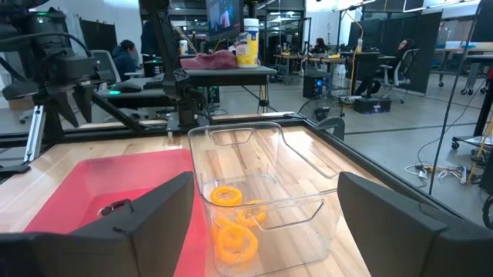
In the image seen by the wrist camera, must the arm shift upward or downward to aim at the orange spring keychain at x=225, y=195? Answer in a sentence.
In my own camera frame, to point at the orange spring keychain at x=225, y=195 I have to go down.
Can you confirm the orange spring keychain at x=225, y=195 lies to the right of the end effector? True or false?
False.
